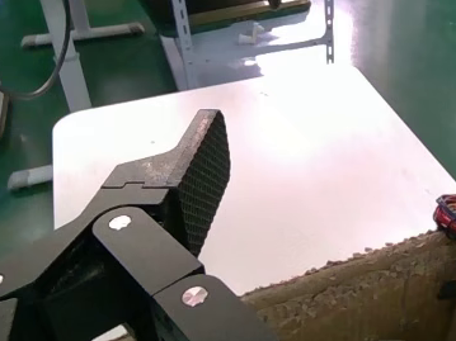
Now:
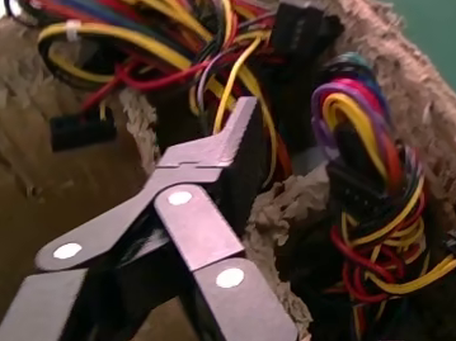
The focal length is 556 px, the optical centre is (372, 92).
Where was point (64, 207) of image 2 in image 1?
[409, 334]
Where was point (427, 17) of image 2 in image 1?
out of view
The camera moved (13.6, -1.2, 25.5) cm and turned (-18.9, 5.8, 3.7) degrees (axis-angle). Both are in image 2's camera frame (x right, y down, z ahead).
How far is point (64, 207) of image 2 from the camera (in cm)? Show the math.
Same point in image 1: (409, 334)
Lens distortion: small
Corrected for the turn = (409, 334) rotated by (18.9, -5.8, -3.7) degrees = (360, 136)
Parallax in x = 360 - 64 = 296 px
Pixels from centre = 360 - 372 = -12 px
Depth = (focal length · move right - pixels from centre · move ahead) / parallax = (556 · 13.6 - (-12) · 25.5) / 296 = (7561.6 - (-306)) / 296 = 7867.6 / 296 = 26.6 cm
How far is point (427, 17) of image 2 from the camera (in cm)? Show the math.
Same point in image 1: out of view, so can't triangulate
Estimated depth ≈ 157.0 cm
